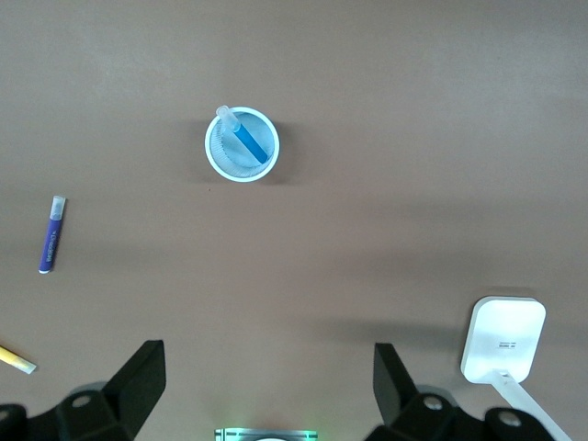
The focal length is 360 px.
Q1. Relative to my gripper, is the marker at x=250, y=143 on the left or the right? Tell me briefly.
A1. Left, I think.

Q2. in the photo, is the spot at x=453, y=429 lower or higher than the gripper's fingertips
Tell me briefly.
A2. In the photo, the spot at x=453, y=429 appears lower than the gripper's fingertips.

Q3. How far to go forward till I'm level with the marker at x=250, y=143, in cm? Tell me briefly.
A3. Estimated 33 cm.

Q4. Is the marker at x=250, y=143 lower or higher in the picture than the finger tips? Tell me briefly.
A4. The marker at x=250, y=143 is higher in the picture.

